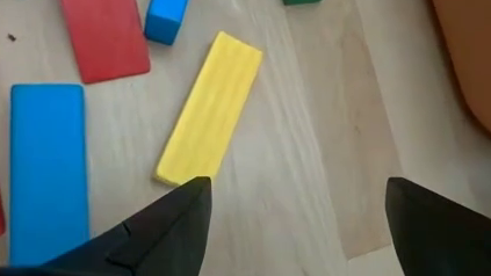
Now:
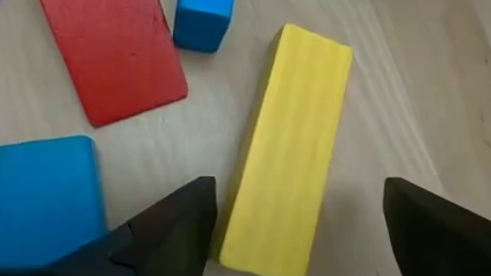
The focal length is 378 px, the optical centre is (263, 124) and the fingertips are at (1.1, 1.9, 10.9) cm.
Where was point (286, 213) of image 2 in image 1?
[200, 153]
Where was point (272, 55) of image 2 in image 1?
[208, 51]
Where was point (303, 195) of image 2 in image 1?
[214, 144]
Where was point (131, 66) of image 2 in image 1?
[113, 46]
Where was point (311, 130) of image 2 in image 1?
[225, 105]
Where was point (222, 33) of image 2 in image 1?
[175, 32]
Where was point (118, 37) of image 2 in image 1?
[107, 26]
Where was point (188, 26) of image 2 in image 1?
[154, 25]
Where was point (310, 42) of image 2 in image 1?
[235, 45]
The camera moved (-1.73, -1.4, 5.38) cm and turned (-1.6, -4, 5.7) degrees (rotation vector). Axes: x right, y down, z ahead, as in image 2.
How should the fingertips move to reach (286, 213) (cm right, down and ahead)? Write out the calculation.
Same point in image 1: (200, 153)
Lens distortion: small
Without the rotation = (200, 153) rotated by (1.6, 4, -5.7) degrees = (230, 147)
Shift in y = 147 - 213 = -66 px
Pixels from centre = 147 - 124 = 23 px
Depth = (focal length × move down - pixels from centre × move ahead) / shift = (378 × (-1.4) - 23 × 5.38) / (-66) = (-529.2 - 123.74) / (-66) = -652.94 / (-66) = 9.9 cm
Right of the camera = (x - centre x) × depth / focal length = (286 - 263) × 9.9 / 378 = 0.6 cm
Down from the camera = (y - centre y) × depth / focal length = (213 - 124) × 9.9 / 378 = 2.3 cm
From the fingertips = (right, down, depth) - fingertips = (0.6, 2.3, 9.9) - (1.1, 1.9, 10.9) = (-0.5, 0.4, -1.0) cm
Between the fingers? yes
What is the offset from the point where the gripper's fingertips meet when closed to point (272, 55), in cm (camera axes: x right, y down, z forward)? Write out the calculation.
Same point in image 1: (208, 51)
Lens distortion: small
Without the rotation = (208, 51) rotated by (1.6, 4, -5.7) degrees = (227, 45)
Shift in x = 227 - 272 = -45 px
Pixels from centre = 227 - 263 = -36 px
Depth = (focal length × move right - pixels from centre × move ahead) / shift = (378 × (-1.73) - (-36) × 5.38) / (-45) = (-653.94 - (-193.68)) / (-45) = -460.26 / (-45) = 10.2 cm
Right of the camera = (x - centre x) × depth / focal length = (272 - 263) × 10.2 / 378 = 0.2 cm
Down from the camera = (y - centre y) × depth / focal length = (55 - 124) × 10.2 / 378 = -1.9 cm
From the fingertips = (right, down, depth) - fingertips = (0.2, -1.9, 10.2) - (1.1, 1.9, 10.9) = (-0.9, -3.8, -0.7) cm
Between the fingers? no
